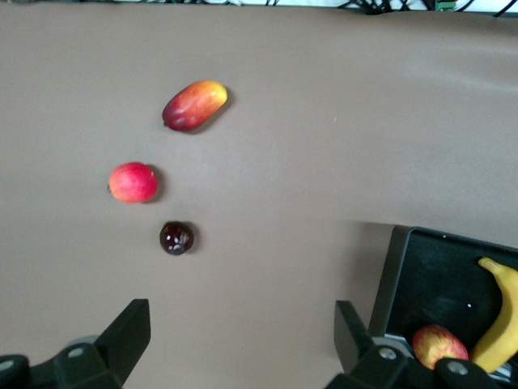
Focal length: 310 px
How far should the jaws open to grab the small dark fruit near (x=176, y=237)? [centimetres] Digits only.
5.8
